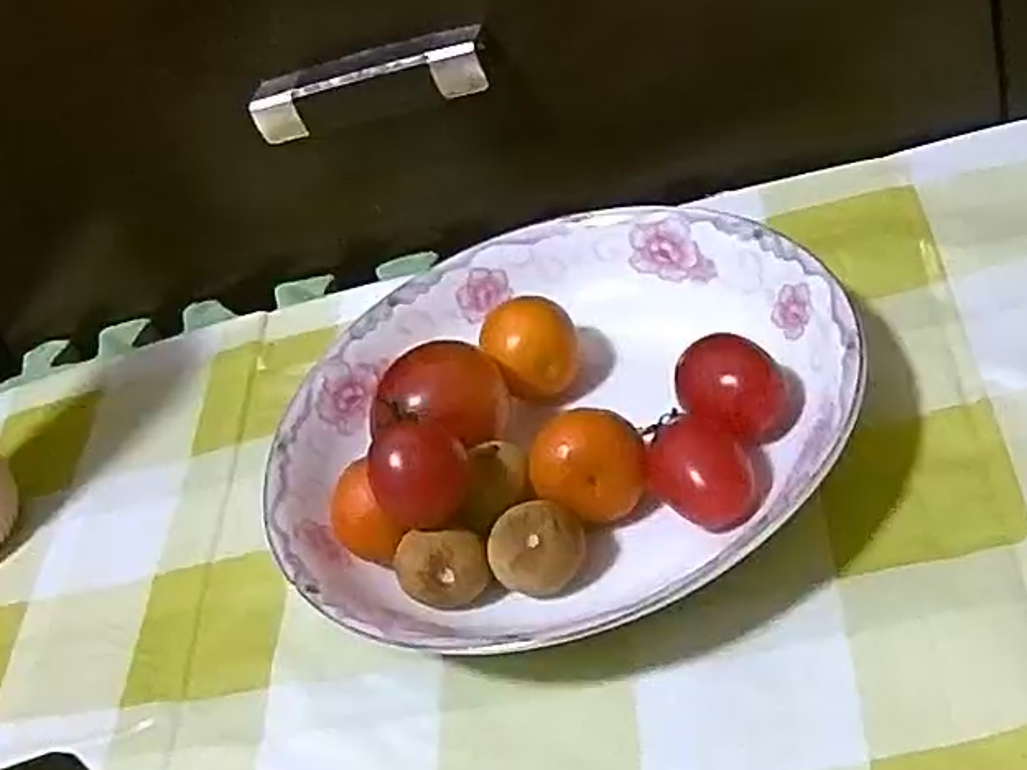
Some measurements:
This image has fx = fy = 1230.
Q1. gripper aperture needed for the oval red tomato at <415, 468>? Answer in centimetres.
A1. Approximately 3 centimetres.

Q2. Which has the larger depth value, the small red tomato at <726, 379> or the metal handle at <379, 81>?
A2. The metal handle.

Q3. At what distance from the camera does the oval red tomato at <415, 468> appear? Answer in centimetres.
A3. About 33 centimetres.

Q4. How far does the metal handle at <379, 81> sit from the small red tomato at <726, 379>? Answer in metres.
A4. roughly 0.18 metres

